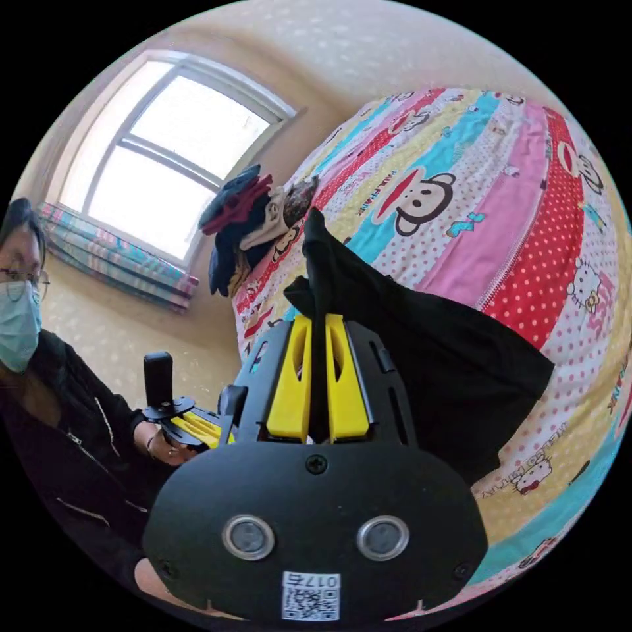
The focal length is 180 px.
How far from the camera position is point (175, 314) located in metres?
1.298

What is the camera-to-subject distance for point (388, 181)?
35.5 cm

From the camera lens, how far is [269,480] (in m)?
0.040

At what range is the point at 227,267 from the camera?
73.2cm

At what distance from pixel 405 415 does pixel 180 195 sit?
1.820 meters

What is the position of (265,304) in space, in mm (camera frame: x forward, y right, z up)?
(558, -158, 55)

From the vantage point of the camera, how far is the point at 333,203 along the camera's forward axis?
0.490 metres

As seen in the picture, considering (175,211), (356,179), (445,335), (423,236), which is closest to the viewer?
(445,335)

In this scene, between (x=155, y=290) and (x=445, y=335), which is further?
(x=155, y=290)

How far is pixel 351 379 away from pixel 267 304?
0.505 metres

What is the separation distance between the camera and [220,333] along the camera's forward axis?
4.973ft

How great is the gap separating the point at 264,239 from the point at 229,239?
14.5 cm

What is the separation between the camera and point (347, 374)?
79 millimetres

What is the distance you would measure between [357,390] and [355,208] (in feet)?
1.553

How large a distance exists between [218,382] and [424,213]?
140.1 centimetres

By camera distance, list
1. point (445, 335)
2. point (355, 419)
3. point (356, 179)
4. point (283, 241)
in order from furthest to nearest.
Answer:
1. point (283, 241)
2. point (356, 179)
3. point (445, 335)
4. point (355, 419)

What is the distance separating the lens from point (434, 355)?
19.7 centimetres

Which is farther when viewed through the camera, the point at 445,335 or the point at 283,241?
the point at 283,241

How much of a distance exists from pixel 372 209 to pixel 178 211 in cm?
158.3

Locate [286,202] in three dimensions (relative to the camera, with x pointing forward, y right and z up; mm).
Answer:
(627, -116, 464)

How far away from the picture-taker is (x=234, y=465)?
42mm

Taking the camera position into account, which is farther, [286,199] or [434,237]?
[286,199]

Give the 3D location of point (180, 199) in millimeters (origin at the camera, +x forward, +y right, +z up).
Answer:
(1047, -1099, 983)
